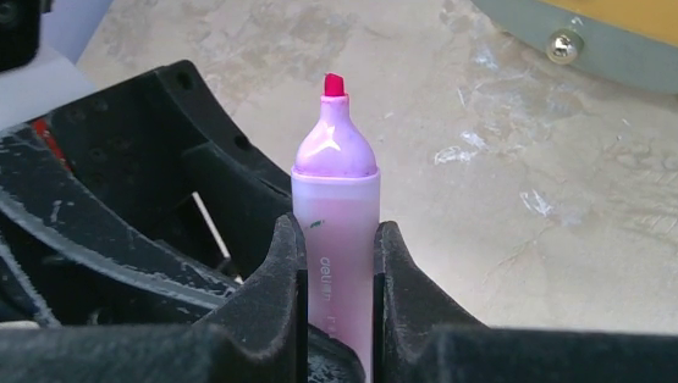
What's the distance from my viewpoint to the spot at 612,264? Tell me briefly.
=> Somewhere near 13.4 inches.
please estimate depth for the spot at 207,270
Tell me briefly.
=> 5.9 inches from the camera.
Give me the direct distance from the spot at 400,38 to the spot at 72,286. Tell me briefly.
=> Around 15.2 inches, point to point.
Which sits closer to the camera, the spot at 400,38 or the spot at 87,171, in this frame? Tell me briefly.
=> The spot at 87,171 is closer to the camera.
